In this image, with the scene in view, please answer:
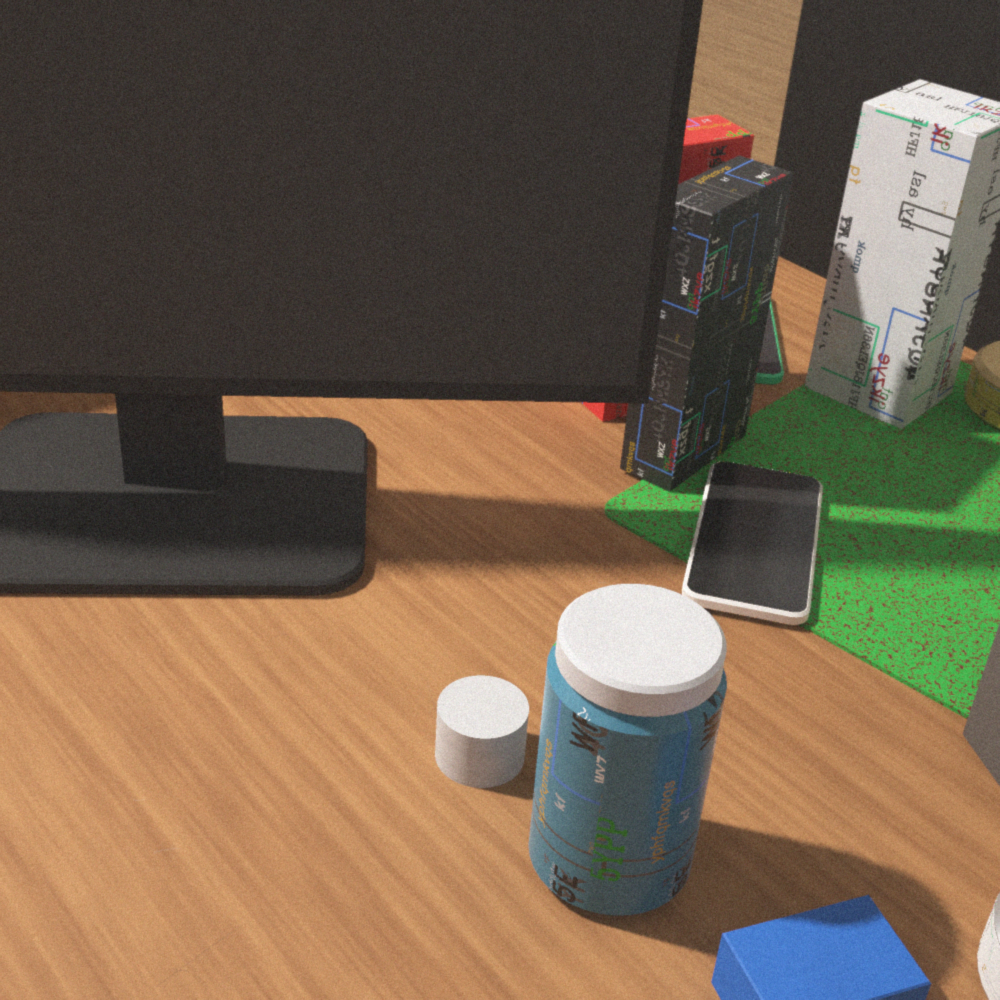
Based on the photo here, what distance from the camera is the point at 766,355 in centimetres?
98.5

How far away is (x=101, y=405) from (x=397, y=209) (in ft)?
0.933

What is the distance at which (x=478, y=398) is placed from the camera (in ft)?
2.549

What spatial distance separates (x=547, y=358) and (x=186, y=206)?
0.671 feet

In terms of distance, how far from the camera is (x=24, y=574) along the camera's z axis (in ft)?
2.401

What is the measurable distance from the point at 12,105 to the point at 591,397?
33.0cm

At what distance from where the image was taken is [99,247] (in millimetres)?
712

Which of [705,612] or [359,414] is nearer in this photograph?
[705,612]

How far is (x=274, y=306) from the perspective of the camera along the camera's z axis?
0.737m

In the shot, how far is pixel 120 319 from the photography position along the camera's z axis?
736 millimetres

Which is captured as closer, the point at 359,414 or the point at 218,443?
the point at 218,443

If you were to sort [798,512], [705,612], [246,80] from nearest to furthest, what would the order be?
[705,612] → [246,80] → [798,512]

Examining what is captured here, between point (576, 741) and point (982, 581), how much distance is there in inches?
13.90

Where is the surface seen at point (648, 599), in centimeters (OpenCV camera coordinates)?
(5.8, 3.9, 55.6)

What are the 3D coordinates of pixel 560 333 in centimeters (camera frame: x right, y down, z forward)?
(3.2, -8.9, 75.7)

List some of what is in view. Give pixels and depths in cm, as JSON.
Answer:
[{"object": "jar", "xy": [626, 747], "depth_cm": 52.5}, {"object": "cylinder", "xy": [481, 731], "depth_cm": 62.6}]

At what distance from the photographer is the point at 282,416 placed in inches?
34.49

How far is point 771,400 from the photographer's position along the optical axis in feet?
3.114
